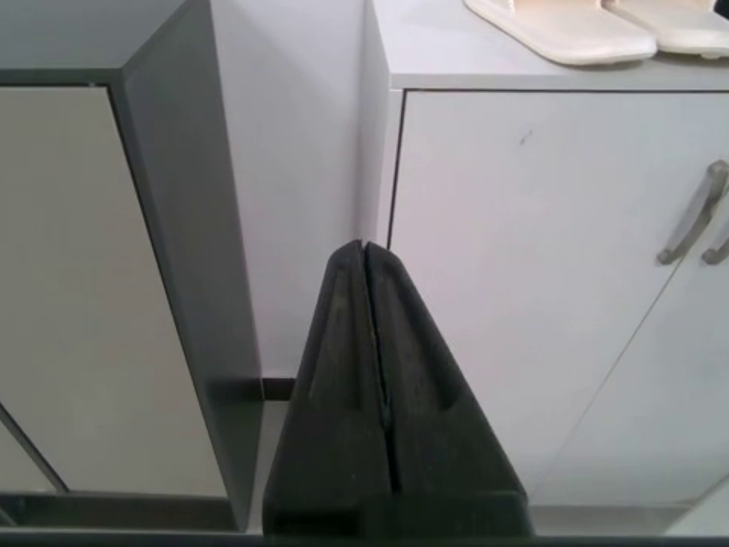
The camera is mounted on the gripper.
1. Is it the case that the white cabinet at (553,228) is closer to the camera than pixel (87,158)?
nope
2. I want to know how far pixel (693,357) is from pixel (87,158).
Pixel (87,158) lies at a distance from pixel (693,357) of about 52.9cm.
3. Is pixel (32,435) or is pixel (398,205) the farther one from the camera?
Given pixel (32,435) and pixel (398,205), the farther one from the lens is pixel (32,435).
4. I want to know how far pixel (32,435) is from the white cabinet at (553,228).
Measured in 3D, the distance from pixel (32,435) to the white cabinet at (553,228) is 58.2cm.
5. Pixel (693,357) closer than 33cm to the lens?
nope
